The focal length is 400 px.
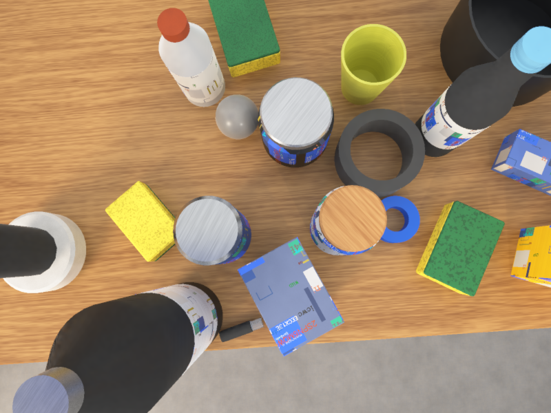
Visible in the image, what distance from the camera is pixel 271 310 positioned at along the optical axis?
35.6cm

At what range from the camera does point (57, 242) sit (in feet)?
1.640

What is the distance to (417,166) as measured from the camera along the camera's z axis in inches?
19.00

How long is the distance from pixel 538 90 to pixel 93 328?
0.534 m

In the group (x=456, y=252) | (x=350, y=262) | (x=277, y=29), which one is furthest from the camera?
(x=277, y=29)

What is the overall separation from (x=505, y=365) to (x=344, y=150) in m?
0.926

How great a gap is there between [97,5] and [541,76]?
0.585 meters

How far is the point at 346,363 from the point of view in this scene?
1.081m

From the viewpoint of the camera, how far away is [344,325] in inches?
20.04

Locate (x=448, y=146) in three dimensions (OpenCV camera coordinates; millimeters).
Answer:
(208, -72, 479)

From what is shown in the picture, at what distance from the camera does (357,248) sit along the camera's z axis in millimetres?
380

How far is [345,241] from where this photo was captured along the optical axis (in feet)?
1.251

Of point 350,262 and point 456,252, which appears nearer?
point 456,252

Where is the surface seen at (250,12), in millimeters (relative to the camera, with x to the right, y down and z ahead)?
(-33, -257, 527)

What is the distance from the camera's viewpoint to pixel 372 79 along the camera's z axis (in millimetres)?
544

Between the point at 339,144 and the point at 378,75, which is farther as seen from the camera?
the point at 378,75

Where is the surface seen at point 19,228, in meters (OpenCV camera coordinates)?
(-0.289, 0.025, 0.451)

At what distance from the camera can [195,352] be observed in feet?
1.212

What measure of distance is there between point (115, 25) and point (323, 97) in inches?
13.29

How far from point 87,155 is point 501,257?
1.856ft

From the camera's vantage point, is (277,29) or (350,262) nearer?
(350,262)

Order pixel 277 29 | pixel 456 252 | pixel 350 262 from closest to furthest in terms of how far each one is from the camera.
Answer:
pixel 456 252
pixel 350 262
pixel 277 29

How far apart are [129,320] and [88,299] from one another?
0.945 feet
